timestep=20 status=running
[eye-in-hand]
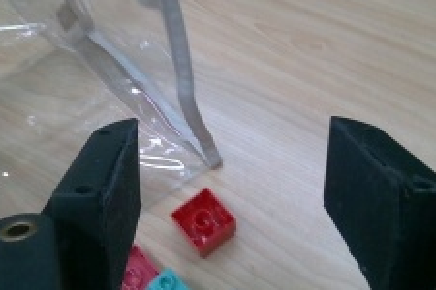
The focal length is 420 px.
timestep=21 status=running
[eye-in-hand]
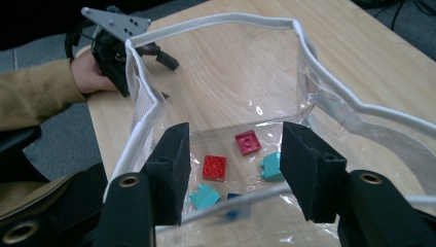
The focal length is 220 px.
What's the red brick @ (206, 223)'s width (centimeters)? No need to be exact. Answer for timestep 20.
approx. 3 centimetres
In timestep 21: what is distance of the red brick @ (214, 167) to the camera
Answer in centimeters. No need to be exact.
approx. 32 centimetres
